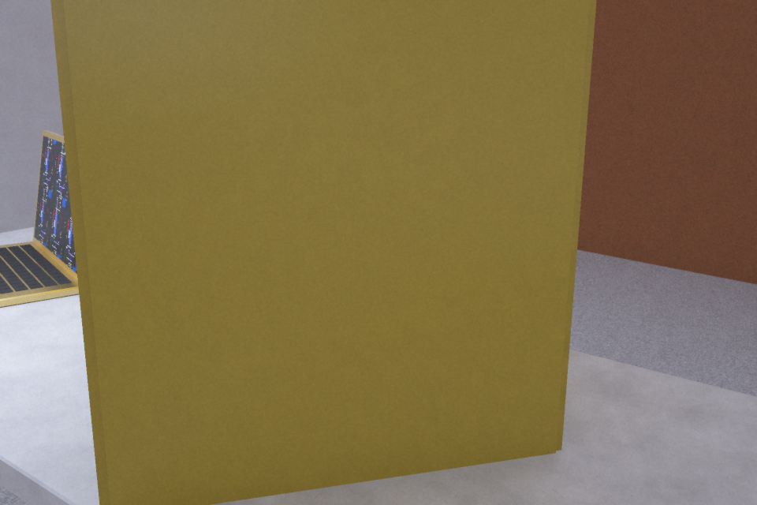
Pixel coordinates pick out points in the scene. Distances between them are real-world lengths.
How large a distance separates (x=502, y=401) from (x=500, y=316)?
7.4 centimetres

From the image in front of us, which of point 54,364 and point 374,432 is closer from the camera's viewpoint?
point 374,432

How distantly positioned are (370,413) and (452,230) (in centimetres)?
15.6

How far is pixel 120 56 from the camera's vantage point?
477 millimetres

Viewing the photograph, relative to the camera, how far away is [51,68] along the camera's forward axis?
155.44 inches

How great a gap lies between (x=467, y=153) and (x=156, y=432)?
0.302m

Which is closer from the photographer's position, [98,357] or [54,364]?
[98,357]

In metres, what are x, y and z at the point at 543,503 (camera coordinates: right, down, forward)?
(0.125, 0.191, 0.575)

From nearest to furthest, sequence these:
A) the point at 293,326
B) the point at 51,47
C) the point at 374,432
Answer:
the point at 293,326
the point at 374,432
the point at 51,47

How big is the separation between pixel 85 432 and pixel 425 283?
0.343 m

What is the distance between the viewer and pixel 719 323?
3.305 m

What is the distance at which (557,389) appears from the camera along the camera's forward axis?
2.075ft

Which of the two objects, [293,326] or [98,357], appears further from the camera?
[293,326]

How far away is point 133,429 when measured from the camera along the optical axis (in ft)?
1.770

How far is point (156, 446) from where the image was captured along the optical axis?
54.7cm

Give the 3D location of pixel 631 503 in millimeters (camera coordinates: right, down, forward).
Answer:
(192, 191, 577)

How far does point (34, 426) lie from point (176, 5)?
1.375 feet

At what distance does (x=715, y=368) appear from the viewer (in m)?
2.823

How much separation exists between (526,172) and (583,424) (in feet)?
0.863

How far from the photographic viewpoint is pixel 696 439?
673 millimetres

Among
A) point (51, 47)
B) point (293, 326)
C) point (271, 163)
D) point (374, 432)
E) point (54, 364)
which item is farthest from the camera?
point (51, 47)

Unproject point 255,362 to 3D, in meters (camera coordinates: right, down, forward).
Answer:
(-0.089, 0.080, 0.552)

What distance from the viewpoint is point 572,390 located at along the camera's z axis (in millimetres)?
770
